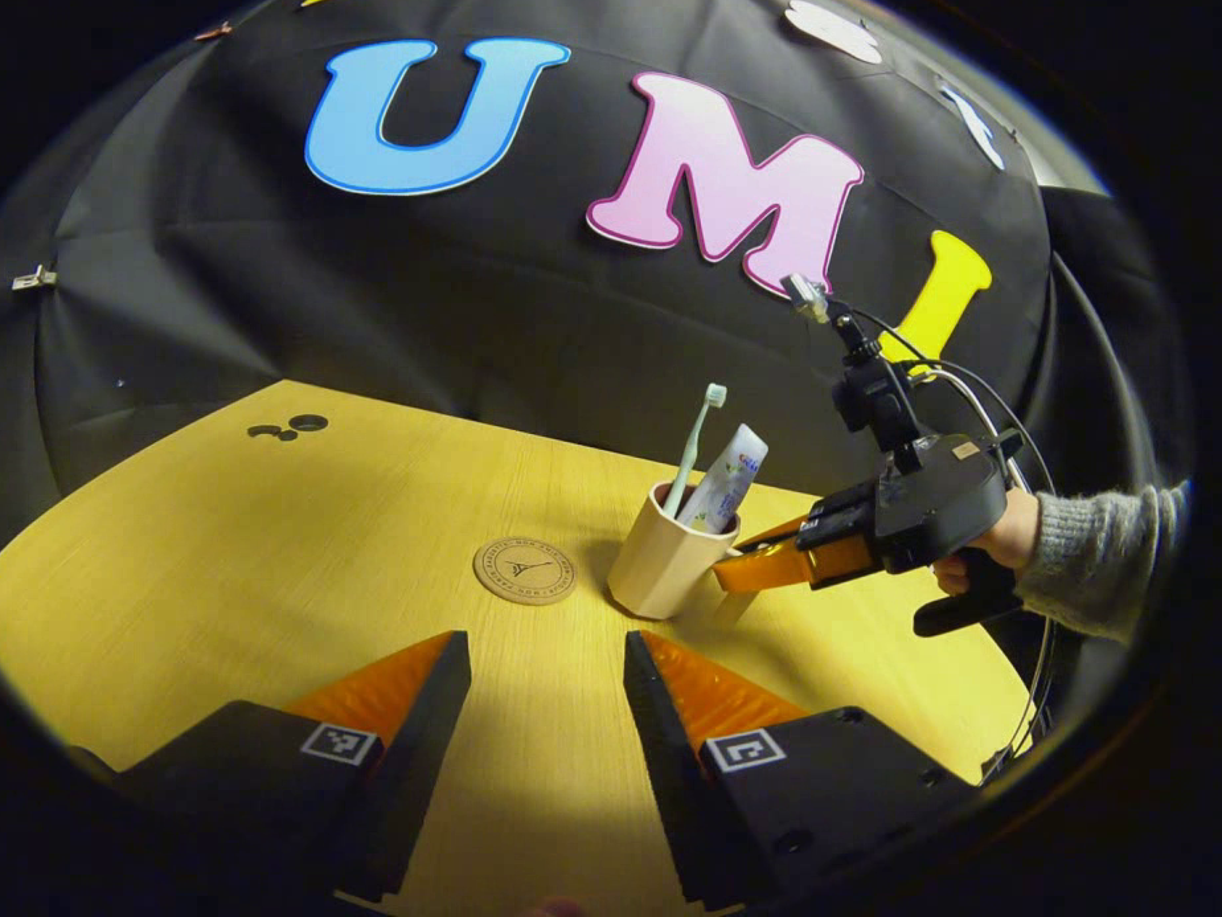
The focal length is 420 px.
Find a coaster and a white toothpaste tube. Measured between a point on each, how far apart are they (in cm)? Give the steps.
Coaster: at (524, 568), depth ≈ 34.3 cm
White toothpaste tube: at (706, 515), depth ≈ 29.6 cm
Difference in the image plane ≈ 15.0 cm
Depth difference = 34.3 - 29.6 = 4.7 cm
Straight-line distance = √(difference in the image plane² + depth difference²) = √(15.0² + 4.7²) = 15.7 cm
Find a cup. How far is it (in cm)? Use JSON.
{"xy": [665, 557], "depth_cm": 29.0}
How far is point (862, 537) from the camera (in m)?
0.20
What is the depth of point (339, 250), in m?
0.45
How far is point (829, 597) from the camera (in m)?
0.38
